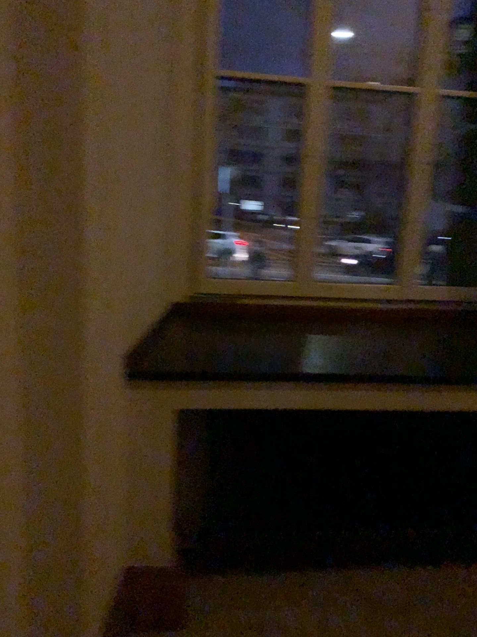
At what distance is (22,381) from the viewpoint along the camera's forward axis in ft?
3.83

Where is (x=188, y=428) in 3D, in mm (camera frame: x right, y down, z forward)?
(-183, 438, 1986)

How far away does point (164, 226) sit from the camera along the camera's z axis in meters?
2.48

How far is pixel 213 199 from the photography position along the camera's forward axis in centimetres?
260

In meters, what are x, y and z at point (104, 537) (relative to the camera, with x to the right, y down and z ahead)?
(-0.41, 0.70, 1.63)

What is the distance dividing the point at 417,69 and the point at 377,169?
0.50 m

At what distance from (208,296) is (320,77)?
119 centimetres

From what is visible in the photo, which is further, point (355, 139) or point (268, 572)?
point (355, 139)

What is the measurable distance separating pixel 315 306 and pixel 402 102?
110 cm

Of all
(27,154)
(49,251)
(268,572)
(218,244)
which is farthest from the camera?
(218,244)

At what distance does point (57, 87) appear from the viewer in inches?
44.6

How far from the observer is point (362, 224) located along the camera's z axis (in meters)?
2.73

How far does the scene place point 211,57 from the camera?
2467 millimetres

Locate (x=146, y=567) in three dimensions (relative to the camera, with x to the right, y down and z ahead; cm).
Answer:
(-32, 90, 185)

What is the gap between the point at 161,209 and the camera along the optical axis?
2.45 m

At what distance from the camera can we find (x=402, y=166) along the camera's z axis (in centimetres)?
269

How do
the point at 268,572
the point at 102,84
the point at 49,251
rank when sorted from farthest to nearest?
the point at 268,572 → the point at 102,84 → the point at 49,251

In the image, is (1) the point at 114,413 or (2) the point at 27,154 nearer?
(2) the point at 27,154

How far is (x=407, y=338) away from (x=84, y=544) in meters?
1.41

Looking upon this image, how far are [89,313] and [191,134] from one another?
143 centimetres

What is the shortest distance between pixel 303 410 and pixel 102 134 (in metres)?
1.16

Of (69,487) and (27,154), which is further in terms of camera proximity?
(69,487)

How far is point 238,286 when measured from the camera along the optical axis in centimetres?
268
